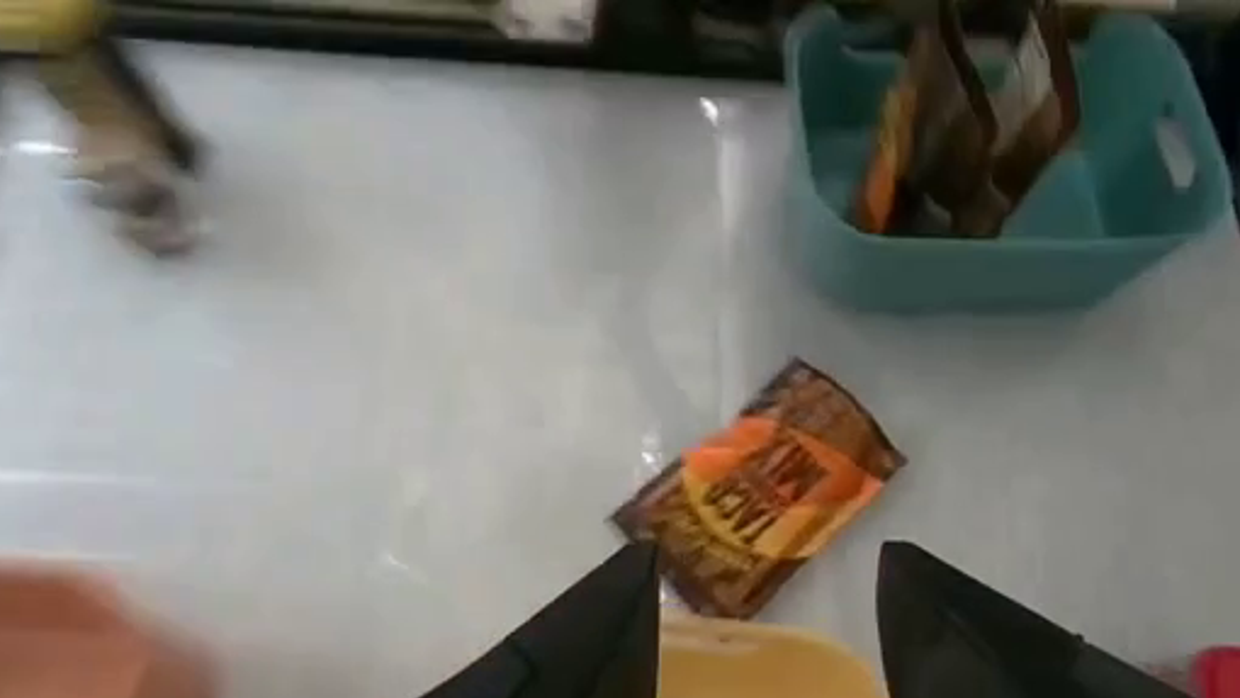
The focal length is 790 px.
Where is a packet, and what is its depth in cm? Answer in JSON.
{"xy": [762, 490], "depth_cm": 36.6}
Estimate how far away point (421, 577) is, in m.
0.357
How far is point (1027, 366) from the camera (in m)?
0.423
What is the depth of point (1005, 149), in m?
0.366
